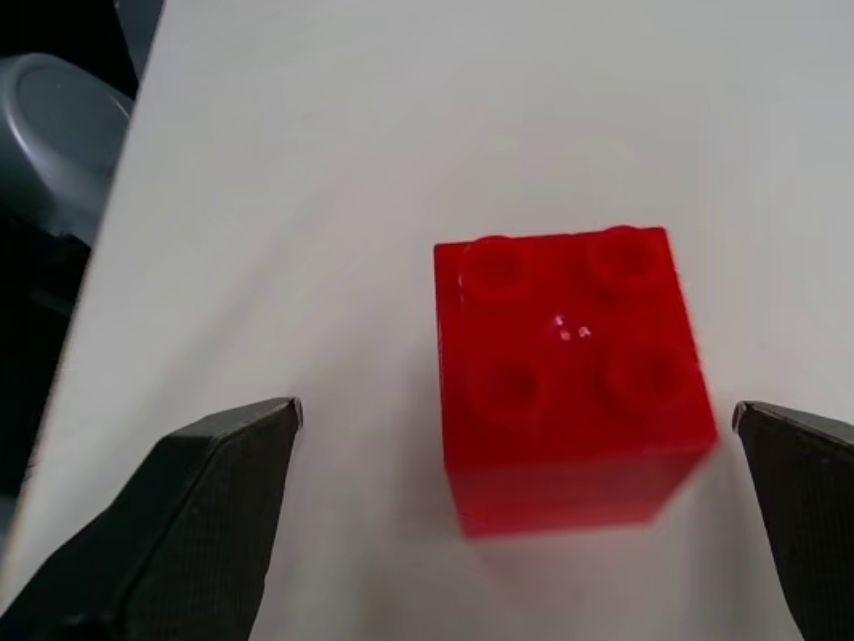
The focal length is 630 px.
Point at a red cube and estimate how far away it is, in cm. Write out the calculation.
Position in the image: (579, 415)
Endpoints: (441, 389), (699, 370)
Size in the image = sqrt((699 - 441)^2 + (389 - 370)^2) = 259 px
Actual size ≈ 3.1 cm
Depth = focal length * actual size / size in the image = 630 * 3.1 / 259 = 7.5 cm
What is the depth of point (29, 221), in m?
0.313
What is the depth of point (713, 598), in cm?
9.7
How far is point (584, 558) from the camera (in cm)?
10.1
